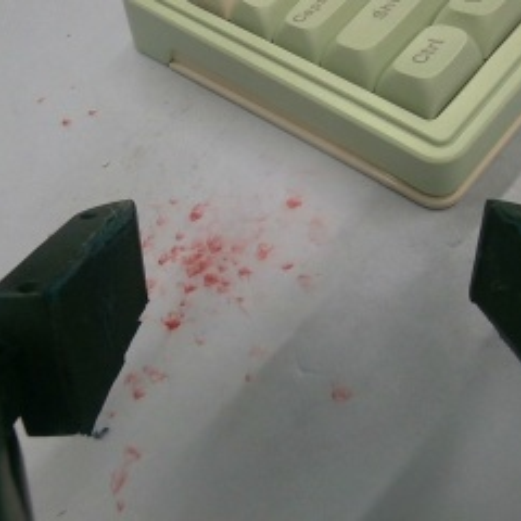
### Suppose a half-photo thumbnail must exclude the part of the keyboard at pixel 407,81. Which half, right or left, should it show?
left

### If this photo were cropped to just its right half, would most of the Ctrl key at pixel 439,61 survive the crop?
yes

